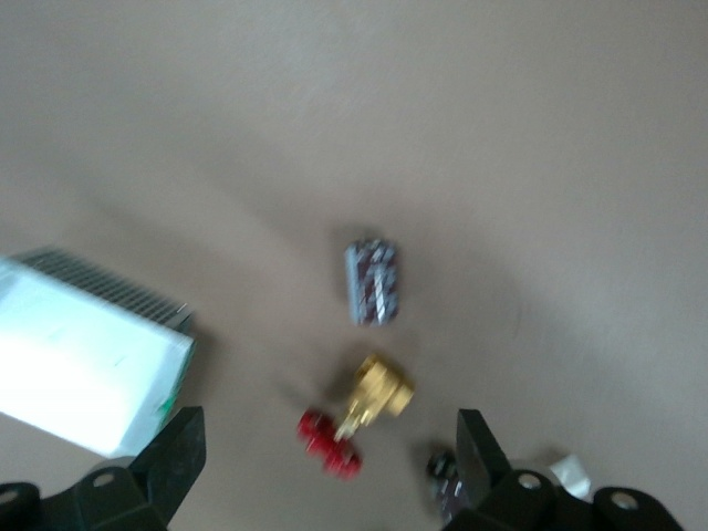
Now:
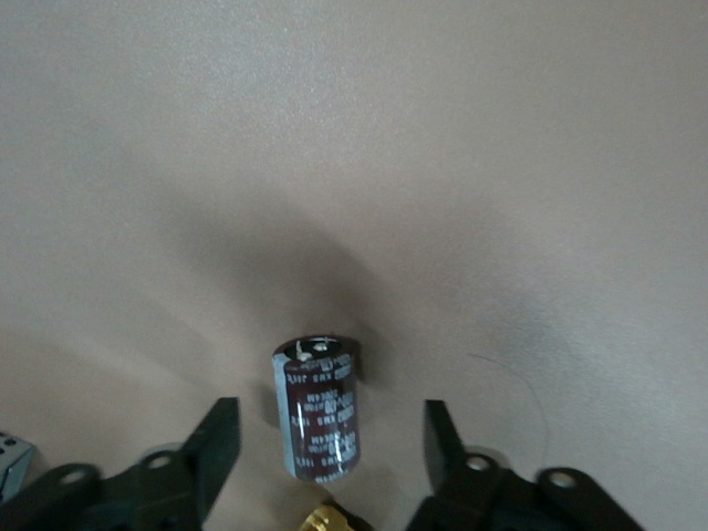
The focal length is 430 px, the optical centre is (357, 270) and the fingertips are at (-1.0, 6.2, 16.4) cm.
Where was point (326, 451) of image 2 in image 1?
[376, 306]
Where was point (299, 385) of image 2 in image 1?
[361, 264]
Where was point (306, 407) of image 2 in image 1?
[365, 279]
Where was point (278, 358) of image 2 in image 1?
[349, 251]
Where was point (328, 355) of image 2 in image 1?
[380, 244]
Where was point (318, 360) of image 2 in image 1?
[374, 246]
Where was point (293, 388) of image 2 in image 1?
[359, 266]
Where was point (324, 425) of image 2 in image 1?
[375, 288]
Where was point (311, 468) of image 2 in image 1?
[367, 318]
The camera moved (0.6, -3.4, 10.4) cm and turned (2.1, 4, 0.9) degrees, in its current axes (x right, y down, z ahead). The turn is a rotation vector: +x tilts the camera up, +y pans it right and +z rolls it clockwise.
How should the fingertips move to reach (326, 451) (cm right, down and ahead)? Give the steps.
Same point in image 1: (376, 306)
Lens distortion: small
With the camera's turn undone = (376, 306) rotated by (-2.1, -4, -0.9) degrees = (347, 322)
Shift in y = 322 − 451 = -129 px
Pixels from centre = 322 − 270 = 52 px
Depth = (focal length × move down − pixels from centre × move ahead) / shift = (430 × (-3.4) − 52 × 10.4) / (-129) = (-1462 − 540.8) / (-129) = -2002.8 / (-129) = 15.5 cm
Right of the camera = (x − centre x) × depth / focal length = (326 − 357) × 15.5 / 430 = -1.1 cm
Down from the camera = (y − centre y) × depth / focal length = (451 − 270) × 15.5 / 430 = 6.5 cm
Offset = (right, down, depth) − fingertips = (-1.1, 6.5, 15.5) − (-1.0, 6.2, 16.4) = (-0.1, 0.3, -0.9) cm
Would the fingertips close on that exact spot? yes
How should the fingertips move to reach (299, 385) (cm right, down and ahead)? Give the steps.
Same point in image 1: (361, 264)
Lens distortion: small
With the camera's turn undone = (361, 264) rotated by (-2.1, -4, -0.9) degrees = (331, 280)
Shift in y = 280 − 385 = -105 px
Pixels from centre = 280 − 270 = 10 px
Depth = (focal length × move down − pixels from centre × move ahead) / shift = (430 × (-3.4) − 10 × 10.4) / (-105) = (-1462 − 104) / (-105) = -1566 / (-105) = 14.9 cm
Right of the camera = (x − centre x) × depth / focal length = (299 − 357) × 14.9 / 430 = -2.0 cm
Down from the camera = (y − centre y) × depth / focal length = (385 − 270) × 14.9 / 430 = 4.0 cm
Offset = (right, down, depth) − fingertips = (-2.0, 4.0, 14.9) − (-1.0, 6.2, 16.4) = (-1.0, -2.2, -1.5) cm
Would the fingertips close on that exact spot? no
